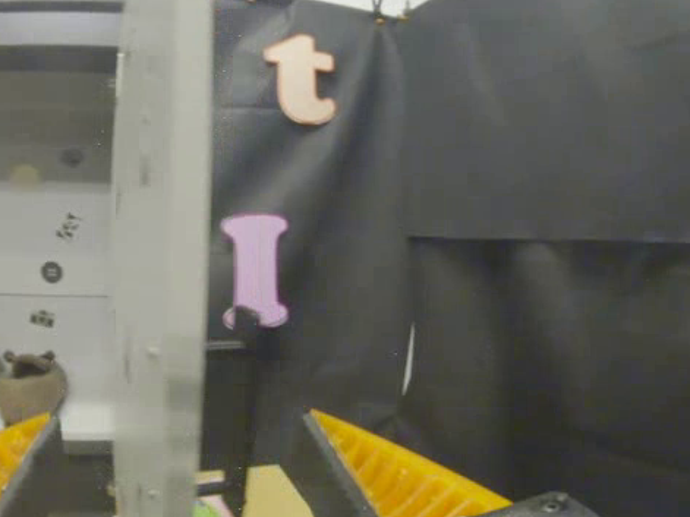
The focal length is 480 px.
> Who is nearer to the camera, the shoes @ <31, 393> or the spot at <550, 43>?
The shoes @ <31, 393>
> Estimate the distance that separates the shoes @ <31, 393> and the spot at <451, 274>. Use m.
Approx. 1.01 meters
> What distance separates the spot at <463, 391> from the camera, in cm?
Approx. 120 centimeters
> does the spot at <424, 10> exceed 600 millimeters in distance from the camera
Yes
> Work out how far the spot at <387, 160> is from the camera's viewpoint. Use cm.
Approx. 131 centimeters
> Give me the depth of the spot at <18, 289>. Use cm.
Approx. 67 centimeters
